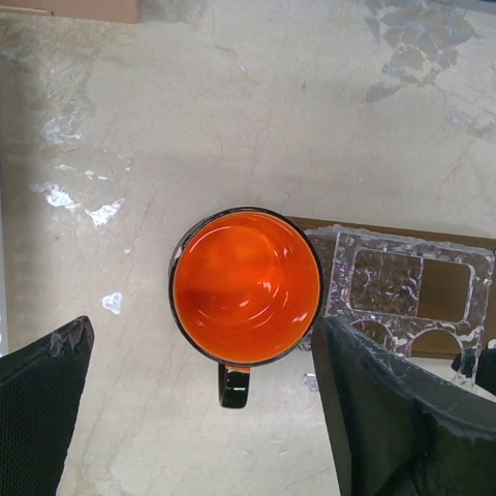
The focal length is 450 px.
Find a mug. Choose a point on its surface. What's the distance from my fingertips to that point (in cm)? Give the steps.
Where the fingertips would meet: pixel (211, 327), depth: about 14.8 cm
Mug: pixel (245, 291), depth: about 32.9 cm
Forward = object depth - fingertip depth = 32.9 - 14.8 = 18.1 cm
Right of the fingertips: about 1.5 cm
Down from the fingertips: about 0.4 cm
Total distance = sqrt(forward^2 + right^2 + down^2) = sqrt(18.1^2 + 1.5^2 + 0.4^2) = 18.2 cm
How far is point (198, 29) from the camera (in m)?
0.352
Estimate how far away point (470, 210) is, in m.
0.383
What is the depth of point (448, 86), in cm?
37.8
